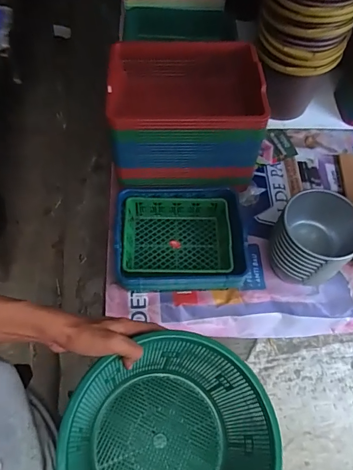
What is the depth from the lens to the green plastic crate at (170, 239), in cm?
105.2
